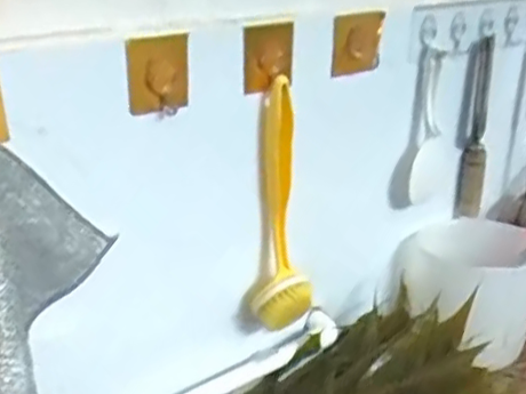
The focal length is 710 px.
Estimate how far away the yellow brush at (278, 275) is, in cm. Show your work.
Opposite edges: (278, 75), (278, 330)
Actual size across the line of sight ≈ 25.8 cm
Size in the image = 330 - 75 = 255 px
Distance from the camera = focal length * actual size / size in the image = 710 * 25.8 / 255 = 71.8 cm
